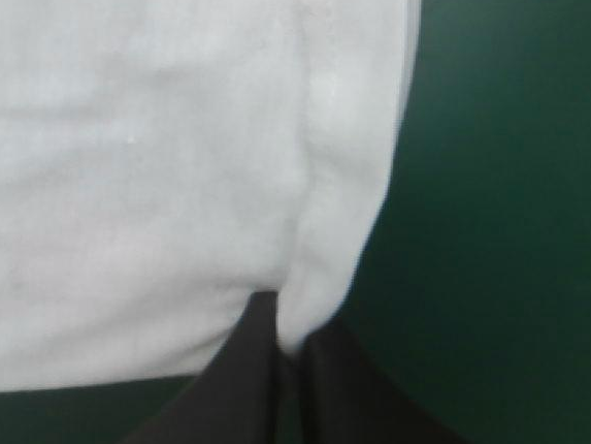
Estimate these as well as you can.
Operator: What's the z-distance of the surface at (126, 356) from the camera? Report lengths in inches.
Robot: 4.6 inches
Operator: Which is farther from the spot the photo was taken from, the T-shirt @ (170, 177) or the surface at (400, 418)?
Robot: The T-shirt @ (170, 177)
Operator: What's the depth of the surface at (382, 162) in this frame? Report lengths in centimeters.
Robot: 10.0 centimeters
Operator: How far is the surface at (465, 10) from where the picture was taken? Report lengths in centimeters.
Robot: 9.3 centimeters
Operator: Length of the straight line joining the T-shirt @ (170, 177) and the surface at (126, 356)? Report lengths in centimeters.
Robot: 4.4 centimeters
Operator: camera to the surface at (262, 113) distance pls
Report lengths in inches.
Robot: 3.9 inches
